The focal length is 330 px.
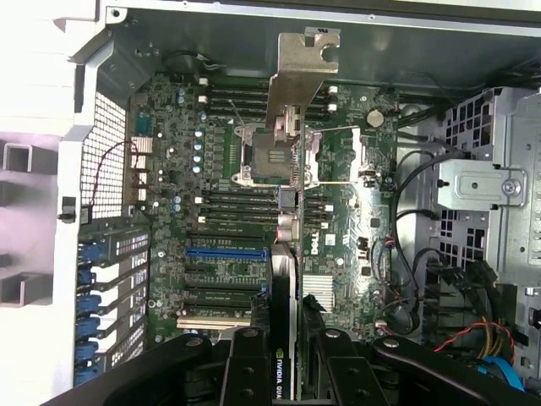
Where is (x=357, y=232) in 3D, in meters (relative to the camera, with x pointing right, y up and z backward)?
(0.104, -0.030, -0.395)

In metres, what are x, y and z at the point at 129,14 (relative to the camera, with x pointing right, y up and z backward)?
(-0.105, 0.144, -0.247)

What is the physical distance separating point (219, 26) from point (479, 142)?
0.916ft

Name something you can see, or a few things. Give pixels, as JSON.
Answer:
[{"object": "gpu", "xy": [301, 76]}]

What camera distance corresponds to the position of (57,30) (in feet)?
1.33

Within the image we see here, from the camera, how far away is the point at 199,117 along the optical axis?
387mm

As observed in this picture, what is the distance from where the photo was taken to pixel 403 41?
276 millimetres

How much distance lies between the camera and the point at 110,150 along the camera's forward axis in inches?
12.15

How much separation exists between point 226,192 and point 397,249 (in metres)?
0.21

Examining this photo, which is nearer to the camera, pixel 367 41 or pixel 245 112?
pixel 367 41

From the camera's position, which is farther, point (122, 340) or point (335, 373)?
point (122, 340)

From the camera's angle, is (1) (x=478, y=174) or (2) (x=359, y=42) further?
(1) (x=478, y=174)

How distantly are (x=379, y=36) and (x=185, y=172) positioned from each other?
0.24 m

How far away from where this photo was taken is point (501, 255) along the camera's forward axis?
31.9 centimetres

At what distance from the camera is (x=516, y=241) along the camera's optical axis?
319 millimetres

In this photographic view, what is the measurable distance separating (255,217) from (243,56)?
0.17 m

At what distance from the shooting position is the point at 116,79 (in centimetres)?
29.2

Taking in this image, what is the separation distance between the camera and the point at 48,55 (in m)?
0.40
